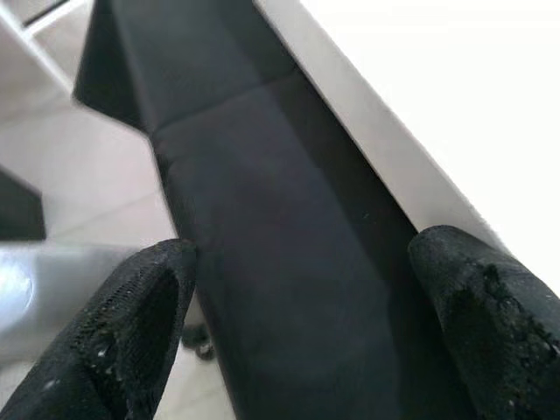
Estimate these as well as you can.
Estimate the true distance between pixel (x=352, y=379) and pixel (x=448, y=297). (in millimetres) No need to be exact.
42
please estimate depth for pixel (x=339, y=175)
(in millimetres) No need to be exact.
141
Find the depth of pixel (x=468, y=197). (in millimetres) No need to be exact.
90
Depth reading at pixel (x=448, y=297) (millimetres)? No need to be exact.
80
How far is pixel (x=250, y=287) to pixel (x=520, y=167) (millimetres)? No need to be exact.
89
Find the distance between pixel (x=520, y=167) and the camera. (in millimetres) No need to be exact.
92
